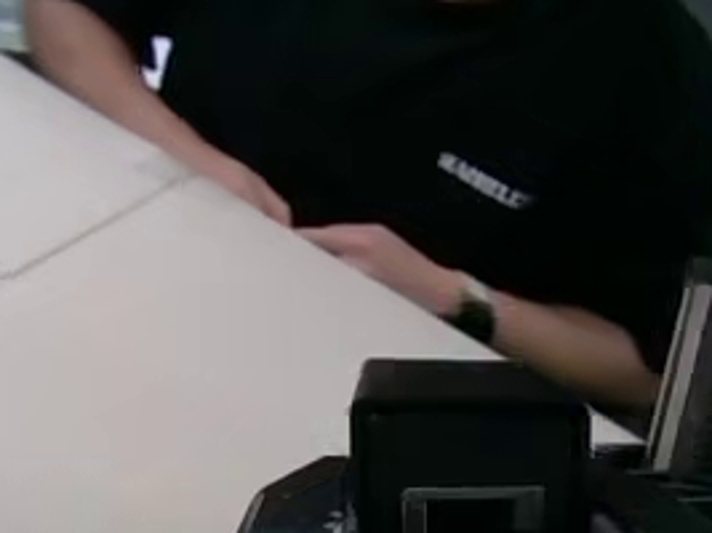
[INFO] pixel x=521, y=6 depth estimate: 83.1 centimeters
[INFO] farther item, pixel x=534, y=467 vs pixel x=505, y=131: pixel x=505, y=131
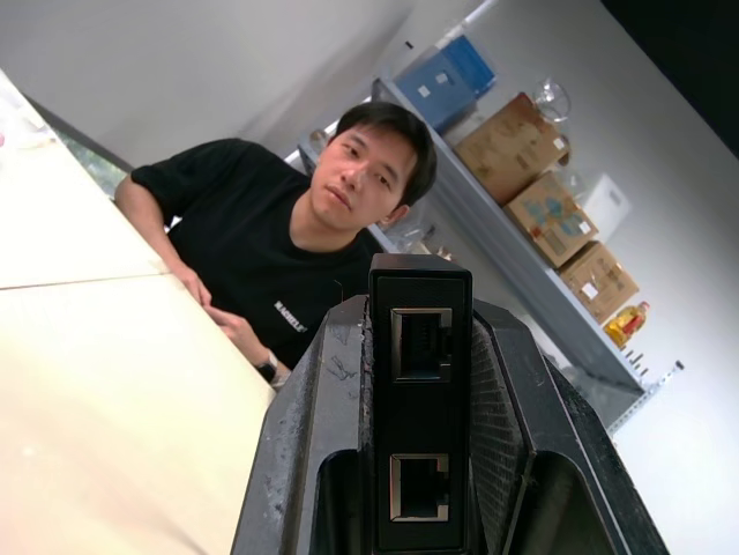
[INFO] pixel x=363, y=308 depth estimate: 8.9 centimeters
[INFO] farther item, pixel x=260, y=394 vs pixel x=285, y=208: pixel x=285, y=208
